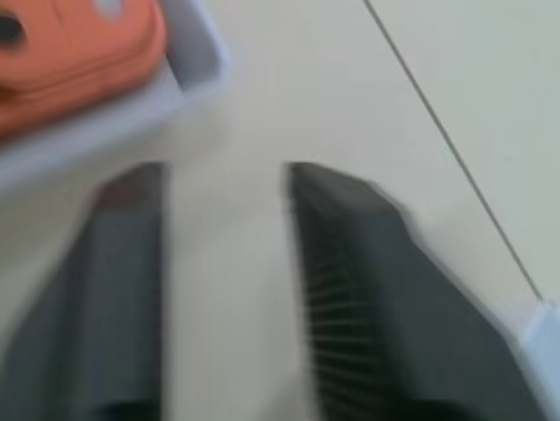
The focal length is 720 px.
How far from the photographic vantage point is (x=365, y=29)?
0.679 ft

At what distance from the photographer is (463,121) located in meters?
0.224

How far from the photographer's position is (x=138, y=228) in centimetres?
7.9

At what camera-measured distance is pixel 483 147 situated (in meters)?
0.227

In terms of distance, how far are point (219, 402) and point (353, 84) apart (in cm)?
10.1

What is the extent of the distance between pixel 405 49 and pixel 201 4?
88 millimetres

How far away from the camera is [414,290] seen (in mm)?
73

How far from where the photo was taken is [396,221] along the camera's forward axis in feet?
0.267

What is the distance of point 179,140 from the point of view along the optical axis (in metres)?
0.141

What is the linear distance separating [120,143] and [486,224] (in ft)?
0.400

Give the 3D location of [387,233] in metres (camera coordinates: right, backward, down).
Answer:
(0.011, -0.079, 0.002)

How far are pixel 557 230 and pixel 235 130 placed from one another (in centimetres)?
12.8

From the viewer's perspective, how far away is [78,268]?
72 mm

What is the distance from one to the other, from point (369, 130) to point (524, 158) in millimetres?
72

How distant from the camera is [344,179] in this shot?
9.4cm

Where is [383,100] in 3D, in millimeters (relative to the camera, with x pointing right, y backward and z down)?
(28, -202, -31)

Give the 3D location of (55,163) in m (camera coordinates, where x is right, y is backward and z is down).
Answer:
(-0.039, -0.120, -0.008)

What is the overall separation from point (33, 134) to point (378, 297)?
71 millimetres
